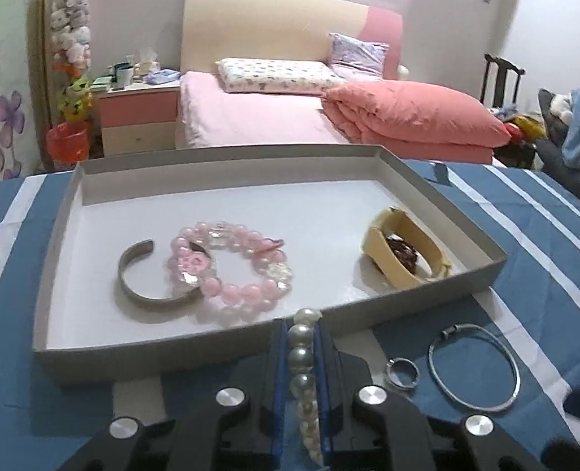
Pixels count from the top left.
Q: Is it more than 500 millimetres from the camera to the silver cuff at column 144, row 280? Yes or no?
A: no
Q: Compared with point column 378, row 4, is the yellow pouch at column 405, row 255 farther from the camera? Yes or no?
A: no
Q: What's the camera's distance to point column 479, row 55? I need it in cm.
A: 240.6 centimetres
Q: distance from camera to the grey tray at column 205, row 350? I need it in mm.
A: 164 millimetres
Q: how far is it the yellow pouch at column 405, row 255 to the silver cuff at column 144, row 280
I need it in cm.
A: 18.3 centimetres
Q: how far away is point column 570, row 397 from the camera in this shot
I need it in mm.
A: 123 millimetres
